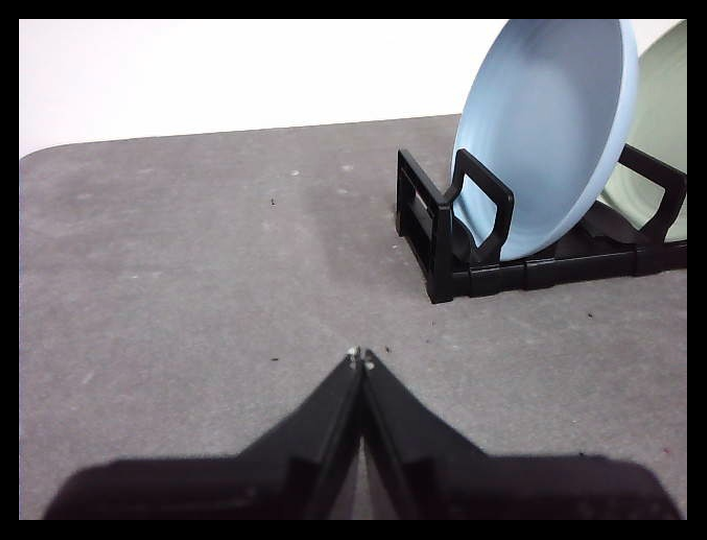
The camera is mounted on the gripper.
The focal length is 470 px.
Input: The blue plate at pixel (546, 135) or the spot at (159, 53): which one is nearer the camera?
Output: The blue plate at pixel (546, 135)
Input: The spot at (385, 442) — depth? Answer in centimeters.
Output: 8.5 centimetres
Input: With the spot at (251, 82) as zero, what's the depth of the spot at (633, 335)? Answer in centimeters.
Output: -39.0 centimetres
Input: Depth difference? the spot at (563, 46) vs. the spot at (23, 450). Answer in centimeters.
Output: 10.6 centimetres
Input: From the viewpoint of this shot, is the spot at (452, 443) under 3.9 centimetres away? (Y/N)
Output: N
